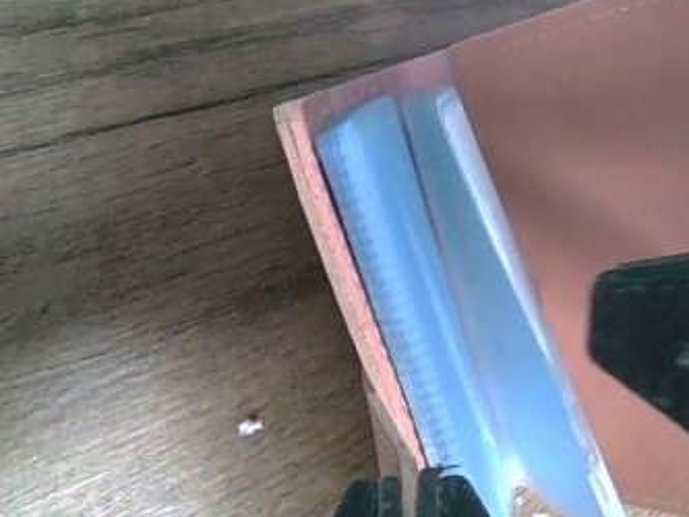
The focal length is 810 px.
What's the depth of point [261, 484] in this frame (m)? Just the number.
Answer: 0.169
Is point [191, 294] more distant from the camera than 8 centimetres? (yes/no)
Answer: Yes
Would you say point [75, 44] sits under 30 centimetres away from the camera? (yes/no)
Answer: Yes
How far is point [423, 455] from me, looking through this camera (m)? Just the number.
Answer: 0.119
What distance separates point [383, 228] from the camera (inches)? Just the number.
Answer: 4.7
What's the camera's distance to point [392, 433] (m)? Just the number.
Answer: 0.119
